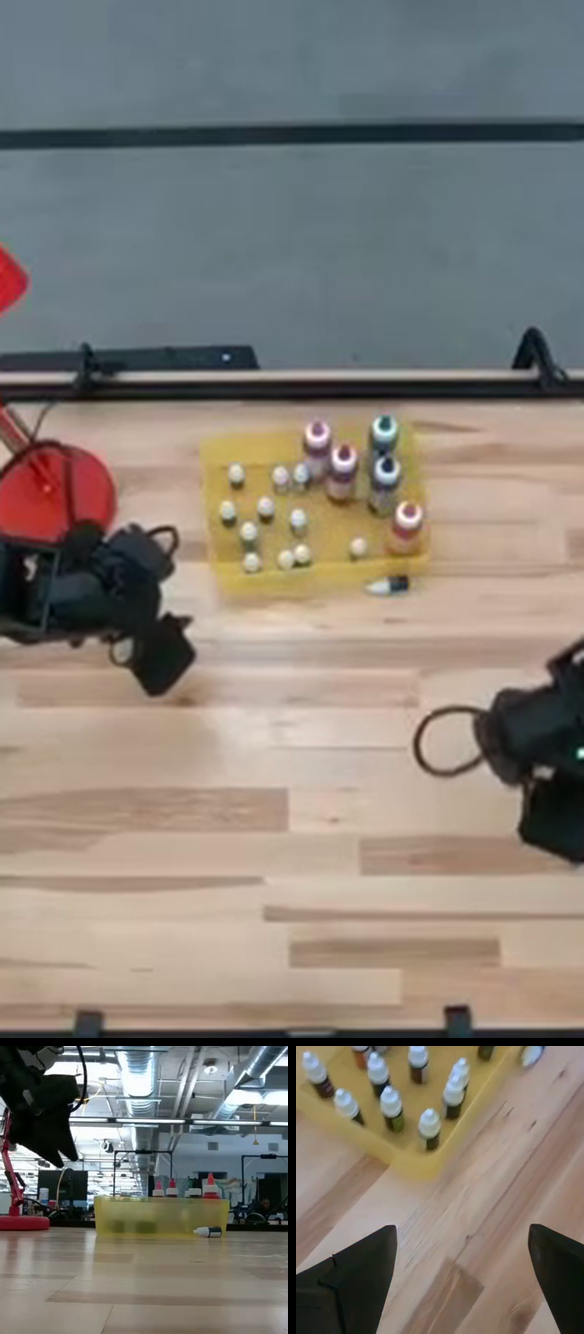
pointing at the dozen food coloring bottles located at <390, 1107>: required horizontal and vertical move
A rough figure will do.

Left 53 millimeters, then up 48 millimeters.

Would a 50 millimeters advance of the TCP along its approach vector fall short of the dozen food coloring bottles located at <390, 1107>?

Yes.

